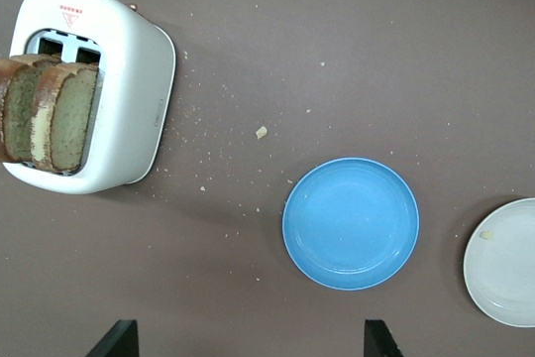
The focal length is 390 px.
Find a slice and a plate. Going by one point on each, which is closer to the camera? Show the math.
Slice: at (62, 99), depth ≈ 35.1 cm
Plate: at (351, 212), depth ≈ 57.4 cm
Depths: 35.1 < 57.4
Answer: slice
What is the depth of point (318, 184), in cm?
56.6
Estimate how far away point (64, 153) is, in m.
0.385
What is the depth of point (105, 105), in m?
0.407
